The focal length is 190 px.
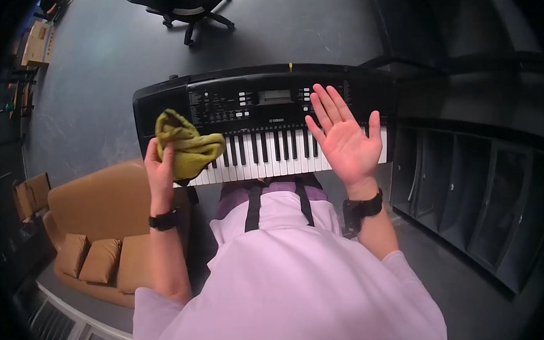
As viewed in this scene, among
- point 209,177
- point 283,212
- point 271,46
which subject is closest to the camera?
point 283,212

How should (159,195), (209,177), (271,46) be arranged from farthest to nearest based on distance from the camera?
1. (271,46)
2. (209,177)
3. (159,195)

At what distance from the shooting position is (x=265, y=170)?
60.6cm

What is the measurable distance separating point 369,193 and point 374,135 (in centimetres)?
11.1

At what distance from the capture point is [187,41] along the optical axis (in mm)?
1175

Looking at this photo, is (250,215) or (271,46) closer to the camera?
(250,215)

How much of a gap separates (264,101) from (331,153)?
0.29 meters

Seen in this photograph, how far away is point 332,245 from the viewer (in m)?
0.32

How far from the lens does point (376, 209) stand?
0.34 m

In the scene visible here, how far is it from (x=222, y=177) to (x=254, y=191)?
114 millimetres

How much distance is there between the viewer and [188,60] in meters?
1.23

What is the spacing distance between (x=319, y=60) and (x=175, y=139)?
1.46 meters

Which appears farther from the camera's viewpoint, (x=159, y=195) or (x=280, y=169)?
(x=280, y=169)

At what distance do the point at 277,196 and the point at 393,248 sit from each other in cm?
33.4

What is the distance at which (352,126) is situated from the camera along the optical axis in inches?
12.66

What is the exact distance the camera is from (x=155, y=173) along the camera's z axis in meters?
0.35

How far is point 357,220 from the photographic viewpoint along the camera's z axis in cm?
32.8

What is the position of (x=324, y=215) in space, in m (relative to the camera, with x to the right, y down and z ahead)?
(0.140, 0.121, 0.488)

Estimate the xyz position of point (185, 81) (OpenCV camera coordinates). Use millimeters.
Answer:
(-263, -269, 495)

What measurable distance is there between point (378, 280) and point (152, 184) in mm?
457

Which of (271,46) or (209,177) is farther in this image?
(271,46)

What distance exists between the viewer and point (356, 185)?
0.33 m

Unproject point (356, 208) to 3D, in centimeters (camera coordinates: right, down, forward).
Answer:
(15.2, 7.0, 31.7)
